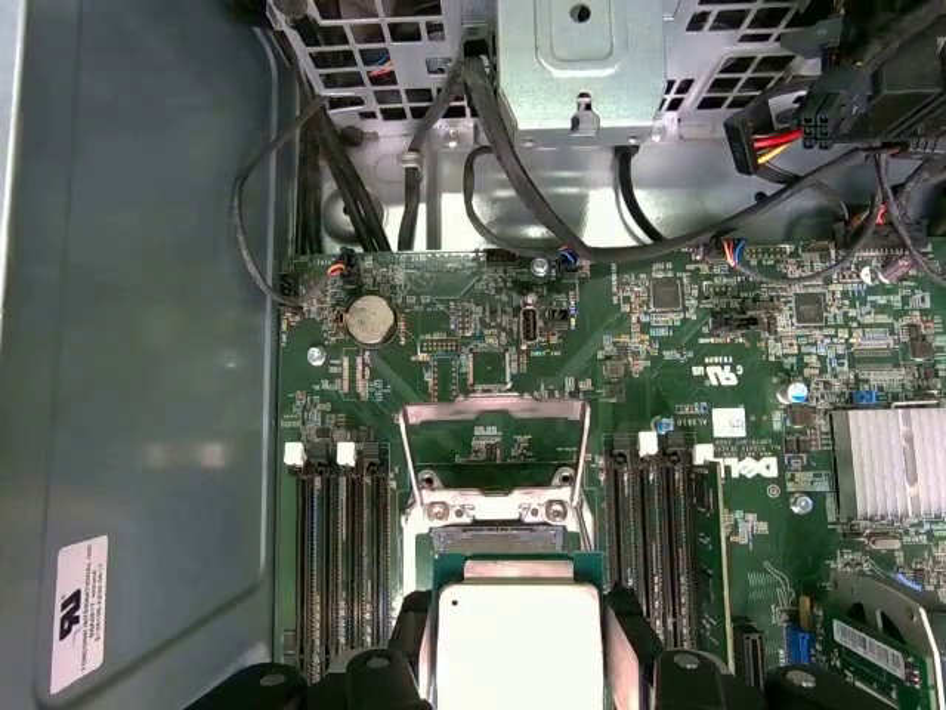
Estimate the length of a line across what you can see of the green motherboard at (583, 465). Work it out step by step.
Physical size ≈ 22.0 cm
Edges: (281, 465), (835, 465)
Size in the image = 835 - 281 = 554 px
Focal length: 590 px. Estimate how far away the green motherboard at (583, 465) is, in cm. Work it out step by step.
Depth = focal length * physical size / size in the image = 590 * 22.0 / 554 = 23.4 cm
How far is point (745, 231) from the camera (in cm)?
25.5
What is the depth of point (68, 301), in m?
0.129
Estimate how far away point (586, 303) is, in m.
0.244
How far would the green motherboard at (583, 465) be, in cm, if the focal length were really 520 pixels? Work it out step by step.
Depth = focal length * physical size / size in the image = 520 * 22.0 / 554 = 20.6 cm
